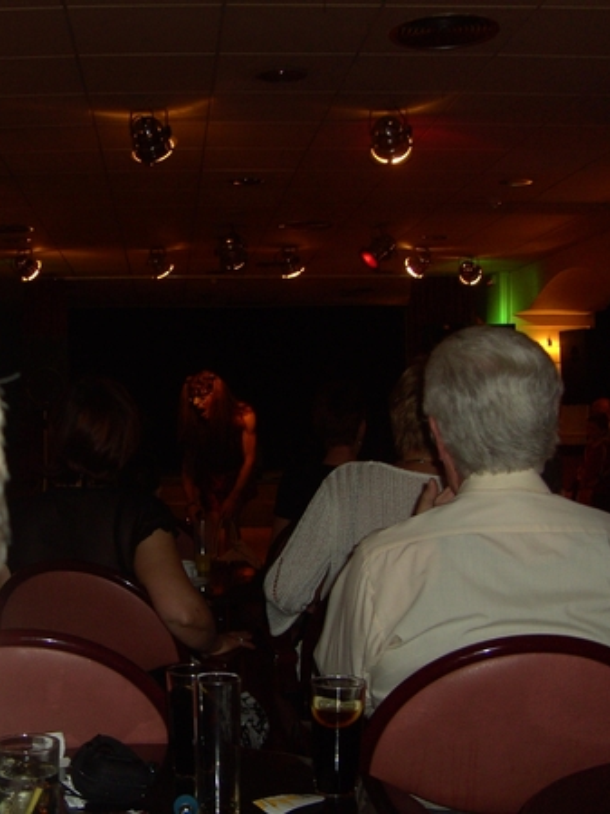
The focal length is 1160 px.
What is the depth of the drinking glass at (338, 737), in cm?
138.0
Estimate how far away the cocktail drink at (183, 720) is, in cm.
143.0
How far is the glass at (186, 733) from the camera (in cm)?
143.0
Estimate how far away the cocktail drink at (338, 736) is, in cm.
138.0
